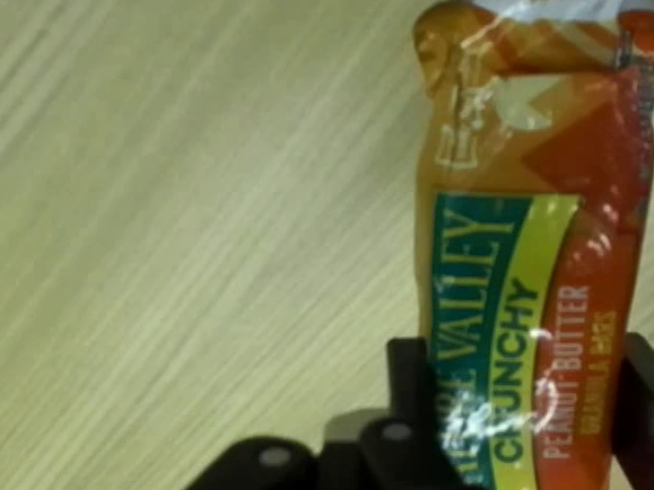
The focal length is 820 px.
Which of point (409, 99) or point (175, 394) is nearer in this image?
point (409, 99)

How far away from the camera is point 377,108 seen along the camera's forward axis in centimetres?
27.0

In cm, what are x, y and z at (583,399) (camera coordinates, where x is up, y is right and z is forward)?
(-2.8, 4.7, 14.7)

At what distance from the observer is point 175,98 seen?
272 mm

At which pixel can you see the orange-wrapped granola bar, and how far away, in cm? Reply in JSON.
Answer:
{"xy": [533, 271], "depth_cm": 14.2}

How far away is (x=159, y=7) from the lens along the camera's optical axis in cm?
26.1

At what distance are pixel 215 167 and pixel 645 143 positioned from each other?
169mm

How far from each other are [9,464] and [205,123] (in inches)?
6.47

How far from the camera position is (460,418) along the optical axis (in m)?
0.149

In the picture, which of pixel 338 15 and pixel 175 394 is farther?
pixel 175 394

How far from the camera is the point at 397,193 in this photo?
0.923 ft

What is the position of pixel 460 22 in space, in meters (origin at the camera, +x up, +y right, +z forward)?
(0.036, 0.022, 0.137)

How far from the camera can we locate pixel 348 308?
29.8cm

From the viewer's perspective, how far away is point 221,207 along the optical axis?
28.5cm

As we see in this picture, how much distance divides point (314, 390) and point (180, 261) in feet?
0.231

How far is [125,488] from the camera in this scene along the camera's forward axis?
334 millimetres

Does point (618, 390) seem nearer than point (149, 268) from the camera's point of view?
Yes

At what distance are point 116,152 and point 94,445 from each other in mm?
121
